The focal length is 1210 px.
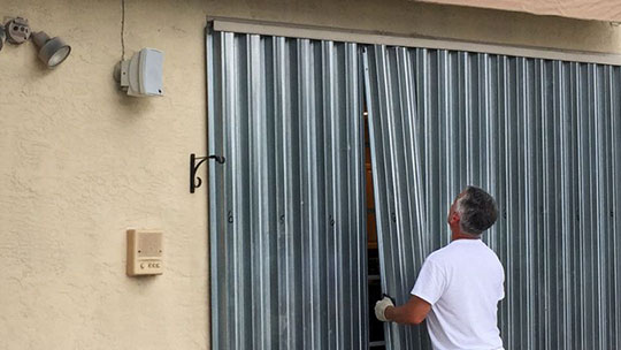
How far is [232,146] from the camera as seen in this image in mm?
6130

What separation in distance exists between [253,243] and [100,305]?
90 cm

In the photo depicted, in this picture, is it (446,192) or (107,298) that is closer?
(107,298)

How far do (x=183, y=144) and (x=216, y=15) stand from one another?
0.69 metres

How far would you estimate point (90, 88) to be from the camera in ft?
18.7

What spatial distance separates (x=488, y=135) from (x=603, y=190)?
114 cm

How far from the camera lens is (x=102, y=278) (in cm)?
573

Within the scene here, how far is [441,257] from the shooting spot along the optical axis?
6.23m

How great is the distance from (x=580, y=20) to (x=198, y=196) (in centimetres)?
307

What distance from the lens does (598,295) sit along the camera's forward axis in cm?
791

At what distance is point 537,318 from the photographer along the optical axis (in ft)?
24.6

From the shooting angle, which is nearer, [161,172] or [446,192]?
[161,172]

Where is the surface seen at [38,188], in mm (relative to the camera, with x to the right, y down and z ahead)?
(-1259, 61, 5520)

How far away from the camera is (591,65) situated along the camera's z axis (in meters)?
7.97

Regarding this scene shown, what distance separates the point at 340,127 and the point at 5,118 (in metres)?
1.93

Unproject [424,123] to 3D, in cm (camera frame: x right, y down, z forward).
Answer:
(65, -29, 693)

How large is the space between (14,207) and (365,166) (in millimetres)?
2128

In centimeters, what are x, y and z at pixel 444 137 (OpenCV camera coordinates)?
(77, -22, 703)

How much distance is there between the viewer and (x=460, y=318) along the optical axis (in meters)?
6.23

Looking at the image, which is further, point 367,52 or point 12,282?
point 367,52

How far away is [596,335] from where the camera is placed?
7879mm
